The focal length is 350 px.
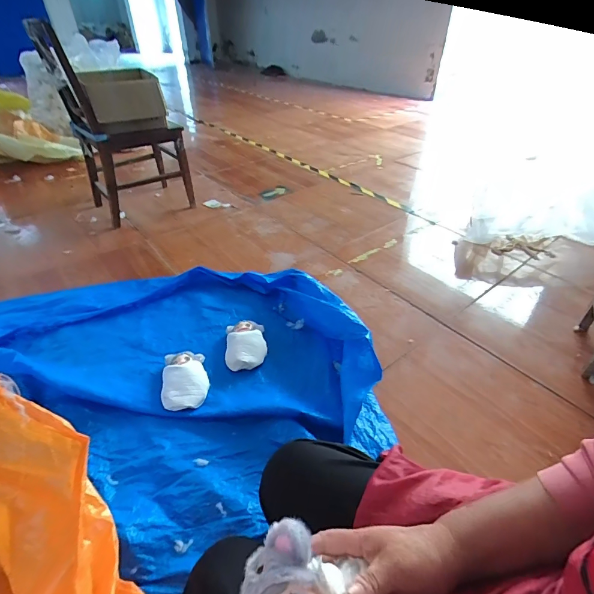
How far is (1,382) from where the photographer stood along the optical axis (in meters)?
0.524

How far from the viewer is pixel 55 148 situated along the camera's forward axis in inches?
72.81

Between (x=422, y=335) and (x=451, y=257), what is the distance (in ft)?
1.948

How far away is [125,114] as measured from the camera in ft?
4.376

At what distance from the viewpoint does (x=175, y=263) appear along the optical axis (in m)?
1.427

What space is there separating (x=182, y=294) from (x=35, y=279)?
57.4 cm

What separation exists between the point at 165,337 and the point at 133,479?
450 mm

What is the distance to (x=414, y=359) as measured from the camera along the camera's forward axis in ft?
3.411

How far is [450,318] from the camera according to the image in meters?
1.215

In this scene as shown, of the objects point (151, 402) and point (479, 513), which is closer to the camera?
point (479, 513)

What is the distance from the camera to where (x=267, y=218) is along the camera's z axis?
1754 mm

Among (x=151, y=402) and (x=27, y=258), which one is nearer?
(x=151, y=402)

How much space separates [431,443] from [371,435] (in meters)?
0.170

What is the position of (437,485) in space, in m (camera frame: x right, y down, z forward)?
(0.178, 0.239, 0.443)

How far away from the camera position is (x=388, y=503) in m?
0.421

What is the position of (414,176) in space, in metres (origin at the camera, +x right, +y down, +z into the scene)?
(0.772, -0.792, 2.299)

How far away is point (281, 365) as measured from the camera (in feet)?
3.519

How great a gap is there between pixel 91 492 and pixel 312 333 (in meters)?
0.707

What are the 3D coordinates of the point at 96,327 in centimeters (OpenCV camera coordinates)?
(-65.4, 9.9, 114.1)

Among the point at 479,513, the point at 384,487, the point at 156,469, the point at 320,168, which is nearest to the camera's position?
the point at 479,513

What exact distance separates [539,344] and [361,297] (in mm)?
589

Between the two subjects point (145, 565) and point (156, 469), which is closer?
point (145, 565)

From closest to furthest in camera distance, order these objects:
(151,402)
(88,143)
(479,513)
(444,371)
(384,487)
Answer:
(479,513), (384,487), (151,402), (444,371), (88,143)
